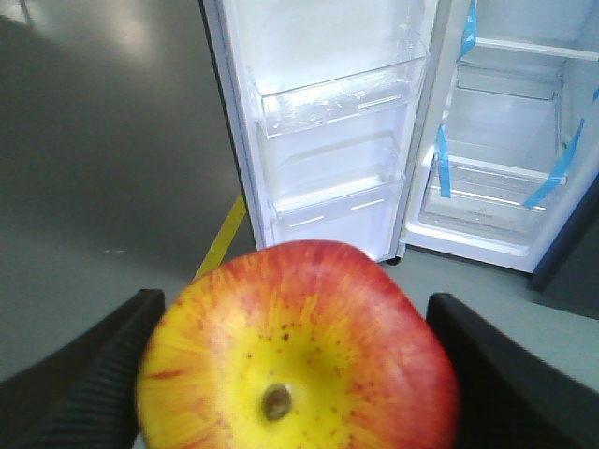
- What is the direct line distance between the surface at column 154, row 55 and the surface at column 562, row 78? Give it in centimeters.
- 165.0 centimeters
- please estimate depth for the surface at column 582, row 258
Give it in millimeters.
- 1073 millimeters
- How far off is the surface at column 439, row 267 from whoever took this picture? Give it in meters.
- 1.341 meters
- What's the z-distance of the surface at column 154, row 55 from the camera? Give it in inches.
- 83.5 inches
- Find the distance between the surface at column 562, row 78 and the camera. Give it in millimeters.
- 1276 millimeters
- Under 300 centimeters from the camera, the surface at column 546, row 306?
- yes
